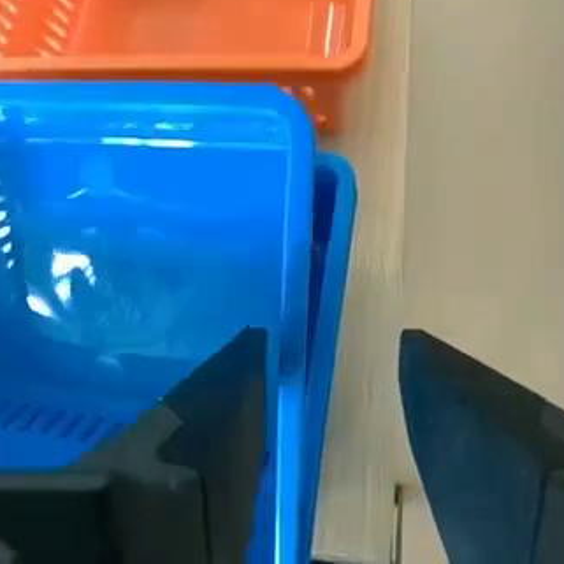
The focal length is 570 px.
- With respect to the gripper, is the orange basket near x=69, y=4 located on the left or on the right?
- Left, judging by the image.
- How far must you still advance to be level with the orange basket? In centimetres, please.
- I'd say 19.2 cm.
